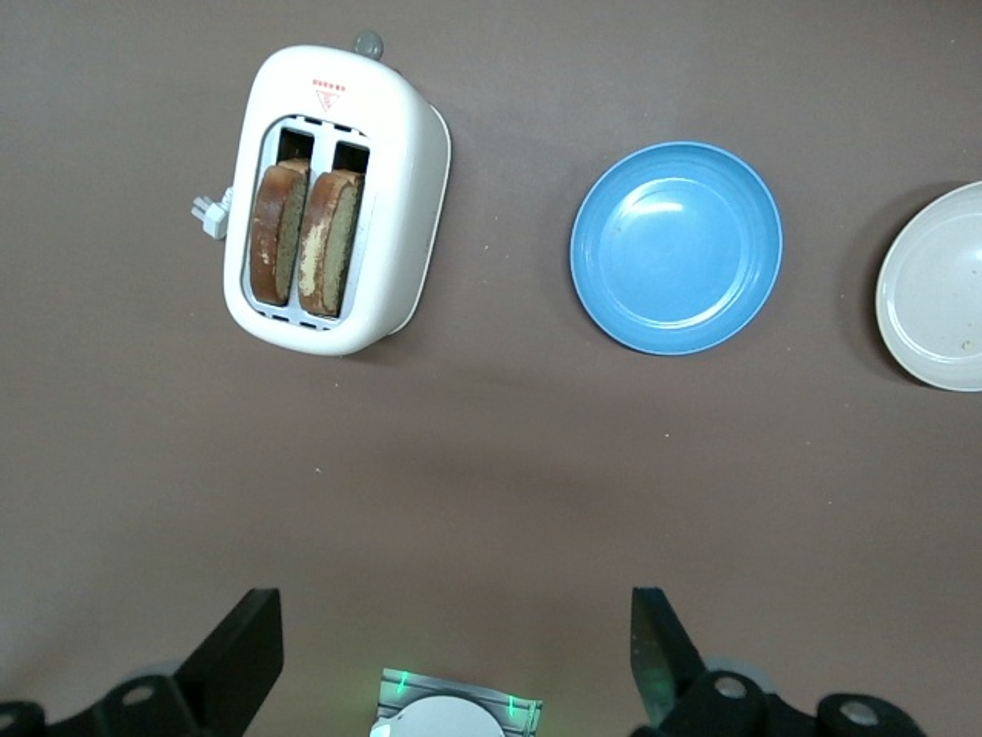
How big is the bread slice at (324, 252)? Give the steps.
True span ≈ 10.3 cm
Edge pixels: (313, 313), (339, 170)
Span in the image = √((339 - 313)² + (313 - 170)²) = 145 px
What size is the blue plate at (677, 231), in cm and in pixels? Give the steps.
True span ≈ 19.8 cm
Edge pixels: (676, 143), (676, 353)
Span in the image = 353 - 143 = 210 px
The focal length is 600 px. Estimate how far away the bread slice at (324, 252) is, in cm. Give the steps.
Depth = focal length · true span / span in the image = 600 · 10.3 / 145 = 42.6 cm
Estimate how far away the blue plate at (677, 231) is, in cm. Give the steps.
Depth = focal length · true span / span in the image = 600 · 19.8 / 210 = 56.6 cm
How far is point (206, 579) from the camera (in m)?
0.703
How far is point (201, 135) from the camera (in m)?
0.587
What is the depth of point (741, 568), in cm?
65.9
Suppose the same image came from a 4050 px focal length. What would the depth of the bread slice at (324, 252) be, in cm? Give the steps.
Depth = focal length · true span / span in the image = 4050 · 10.3 / 145 = 287.7 cm
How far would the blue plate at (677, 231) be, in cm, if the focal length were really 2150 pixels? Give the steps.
Depth = focal length · true span / span in the image = 2150 · 19.8 / 210 = 202.7 cm
